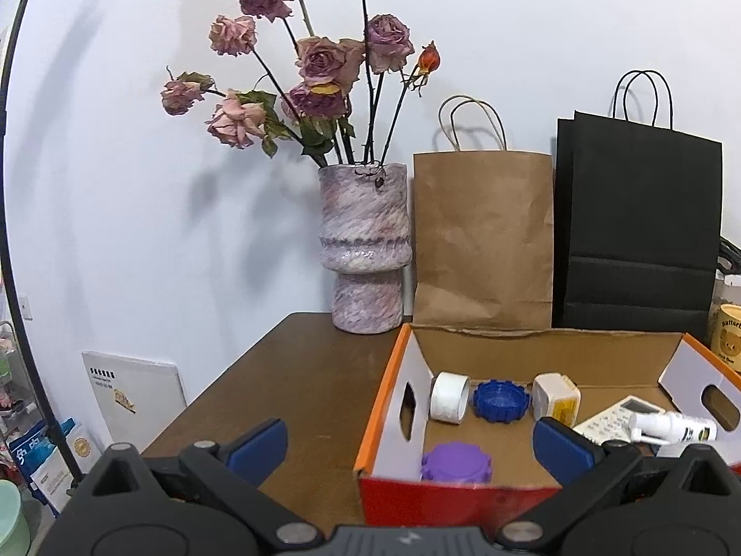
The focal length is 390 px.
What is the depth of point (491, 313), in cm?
54.4
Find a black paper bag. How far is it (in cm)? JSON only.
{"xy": [638, 194], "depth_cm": 43.3}
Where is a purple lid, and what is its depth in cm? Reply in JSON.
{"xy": [452, 462], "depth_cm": 27.0}
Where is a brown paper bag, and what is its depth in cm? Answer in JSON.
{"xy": [483, 219], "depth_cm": 52.0}
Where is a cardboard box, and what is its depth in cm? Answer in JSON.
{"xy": [667, 369], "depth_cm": 37.8}
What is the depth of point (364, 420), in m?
0.356
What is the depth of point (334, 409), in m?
0.373
